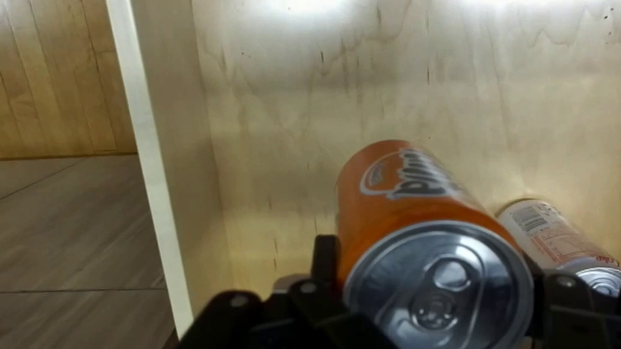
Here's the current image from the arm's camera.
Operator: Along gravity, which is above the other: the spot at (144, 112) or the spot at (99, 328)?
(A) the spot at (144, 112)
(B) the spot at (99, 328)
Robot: (A) the spot at (144, 112)
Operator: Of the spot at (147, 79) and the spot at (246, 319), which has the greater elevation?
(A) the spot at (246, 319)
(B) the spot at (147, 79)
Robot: (A) the spot at (246, 319)
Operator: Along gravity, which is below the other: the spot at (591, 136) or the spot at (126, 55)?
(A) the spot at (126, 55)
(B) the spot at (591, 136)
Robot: (B) the spot at (591, 136)
